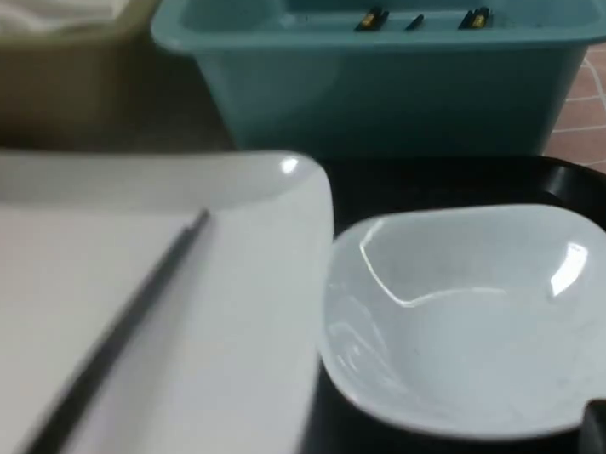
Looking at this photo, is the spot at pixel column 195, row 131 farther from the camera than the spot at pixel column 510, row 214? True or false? True
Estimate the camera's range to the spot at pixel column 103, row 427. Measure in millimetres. The spot at pixel column 103, row 427 sits about 316 mm away.
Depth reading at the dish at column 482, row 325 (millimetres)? The dish at column 482, row 325 sits about 344 mm away.
